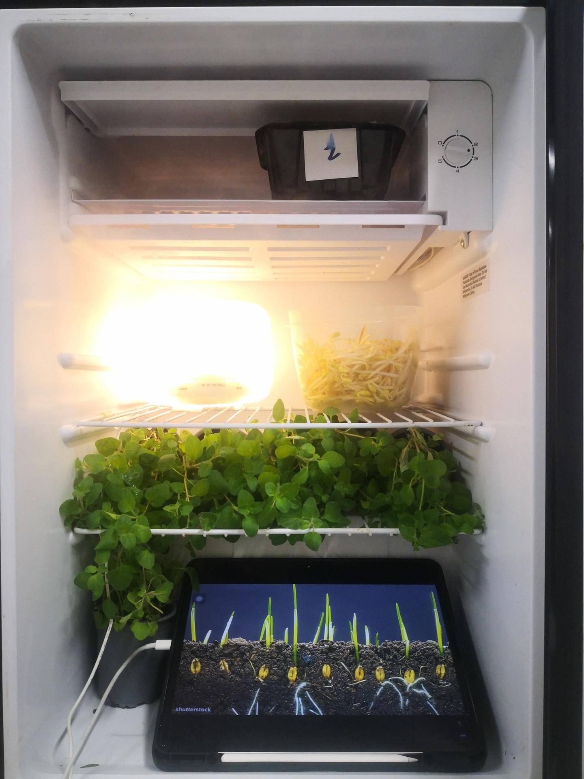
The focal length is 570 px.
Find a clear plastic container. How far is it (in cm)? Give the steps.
Location: (357, 357)
Opposite edges: (294, 358), (417, 353)
Size in the image = sqrt((417 - 294)**2 + (358 - 353)**2) = 123 px
True size ~ 12.4 cm
Depth = focal length * true size / size in the image = 570 * 12.4 / 123 = 57.5 cm
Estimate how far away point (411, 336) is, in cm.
57.8
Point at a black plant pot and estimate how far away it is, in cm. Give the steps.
Location: (138, 670)
Opposite edges: (113, 706), (173, 612)
Size in the image = sqrt((173 - 113)**2 + (706 - 612)**2) = 112 px
True size ~ 10.6 cm
Depth = focal length * true size / size in the image = 570 * 10.6 / 112 = 53.9 cm
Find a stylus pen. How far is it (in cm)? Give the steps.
Location: (316, 756)
Opposite edges: (221, 756), (419, 753)
Size in the image = sqrt((419 - 221)**2 + (756 - 753)**2) = 198 px
True size ~ 16.3 cm
Depth = focal length * true size / size in the image = 570 * 16.3 / 198 = 46.9 cm
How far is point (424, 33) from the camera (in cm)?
44.3
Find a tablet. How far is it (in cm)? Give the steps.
Location: (316, 670)
Opposite edges: (169, 668), (463, 672)
Size in the image = sqrt((463 - 169)**2 + (672 - 668)**2) = 294 px
True size ~ 26.8 cm
Depth = focal length * true size / size in the image = 570 * 26.8 / 294 = 52.0 cm
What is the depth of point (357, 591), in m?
0.56
